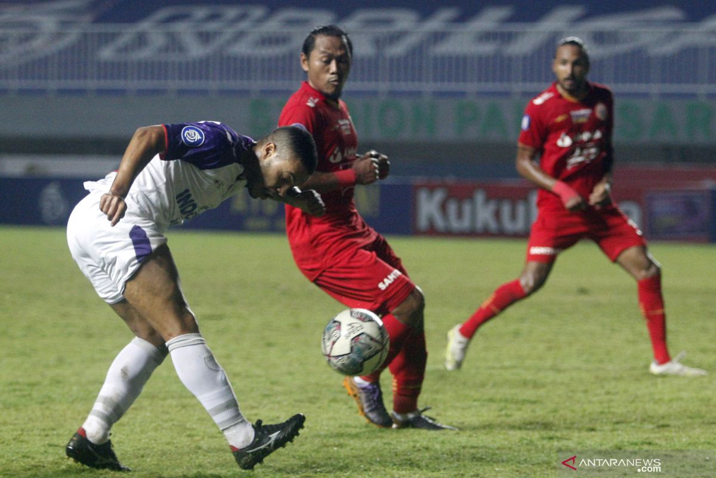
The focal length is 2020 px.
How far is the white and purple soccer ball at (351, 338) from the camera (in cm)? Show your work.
Opposite edges: (321, 342), (389, 342)
Real size ~ 30.7 cm
Size in the image = 389 - 321 = 68 px
Distance from the camera = focal length * real size / size in the image = 2020 * 30.7 / 68 = 912.0 cm
